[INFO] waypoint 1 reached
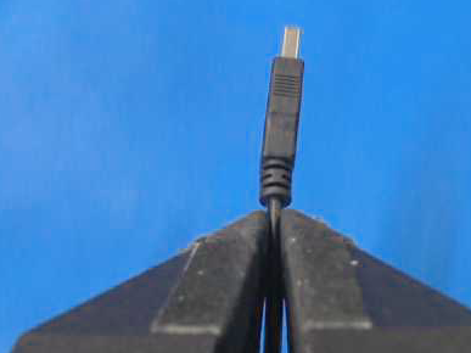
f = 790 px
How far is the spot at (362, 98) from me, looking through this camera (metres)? The photo places the spot at (362, 98) at a depth of 0.250 metres.
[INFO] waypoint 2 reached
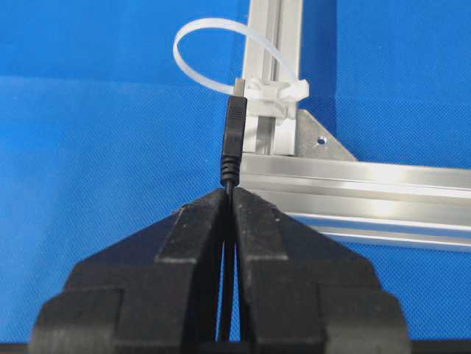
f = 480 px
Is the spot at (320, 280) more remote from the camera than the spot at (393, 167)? No.
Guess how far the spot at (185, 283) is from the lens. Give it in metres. The camera sees the spot at (185, 283) at a depth of 0.074 metres.
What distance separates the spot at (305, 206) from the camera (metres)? The spot at (305, 206) lies at roughly 0.207 metres from the camera.
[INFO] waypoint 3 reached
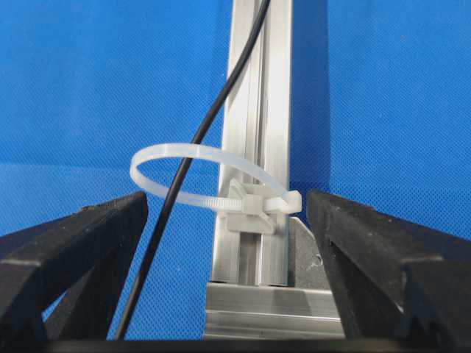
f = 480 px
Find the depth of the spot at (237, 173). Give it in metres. The camera sees the spot at (237, 173) at a depth of 0.195 metres.
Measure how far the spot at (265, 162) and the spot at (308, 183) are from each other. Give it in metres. The vector from the spot at (265, 162) to the spot at (308, 183) has a length of 0.032 metres.
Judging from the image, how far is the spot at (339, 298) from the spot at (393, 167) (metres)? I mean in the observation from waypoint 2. distance from the spot at (339, 298) to the spot at (393, 167) is roughly 0.154 metres
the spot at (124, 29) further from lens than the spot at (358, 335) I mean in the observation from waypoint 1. Yes.
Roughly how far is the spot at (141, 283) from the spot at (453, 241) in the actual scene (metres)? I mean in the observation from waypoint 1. Measured in 3D, the distance from the spot at (141, 283) to the spot at (453, 241) is 0.147 metres.
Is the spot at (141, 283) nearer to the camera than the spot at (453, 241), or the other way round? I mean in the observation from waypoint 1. Of the spot at (453, 241) and the spot at (141, 283), the lower depth value goes to the spot at (141, 283).
